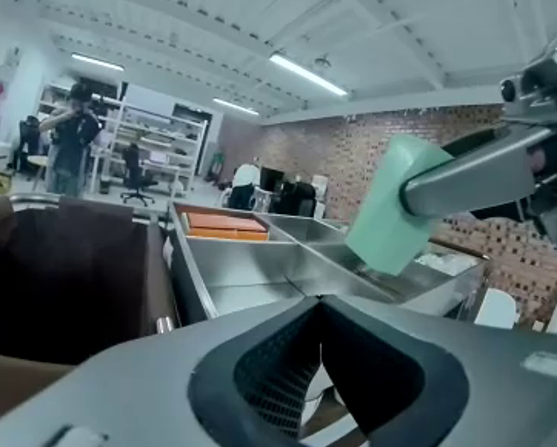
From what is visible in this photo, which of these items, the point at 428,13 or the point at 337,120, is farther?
the point at 337,120

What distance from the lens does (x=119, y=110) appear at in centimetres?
384.7

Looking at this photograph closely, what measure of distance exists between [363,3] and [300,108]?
9.111 ft

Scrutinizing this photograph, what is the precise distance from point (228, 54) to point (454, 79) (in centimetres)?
331.6

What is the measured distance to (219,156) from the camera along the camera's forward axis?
4617 mm

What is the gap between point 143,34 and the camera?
109.08 inches

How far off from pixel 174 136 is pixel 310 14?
136.13 inches

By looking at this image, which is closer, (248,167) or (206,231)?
(206,231)

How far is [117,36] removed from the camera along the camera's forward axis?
2674mm

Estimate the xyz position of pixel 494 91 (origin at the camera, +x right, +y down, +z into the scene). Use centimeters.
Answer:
(230.8, -129.7, 157.9)

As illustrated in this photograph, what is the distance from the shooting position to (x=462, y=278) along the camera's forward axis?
39.5cm

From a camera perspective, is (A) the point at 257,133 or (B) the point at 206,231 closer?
(B) the point at 206,231

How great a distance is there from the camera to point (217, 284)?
36.2cm

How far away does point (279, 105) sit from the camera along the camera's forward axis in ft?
13.24

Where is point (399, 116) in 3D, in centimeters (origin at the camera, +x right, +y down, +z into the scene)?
(162.5, -139.8, 262.6)

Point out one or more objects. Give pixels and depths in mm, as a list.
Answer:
- cup [397, 208]: 140 mm

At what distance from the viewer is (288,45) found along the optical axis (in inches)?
95.59

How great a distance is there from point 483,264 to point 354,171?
2857 mm
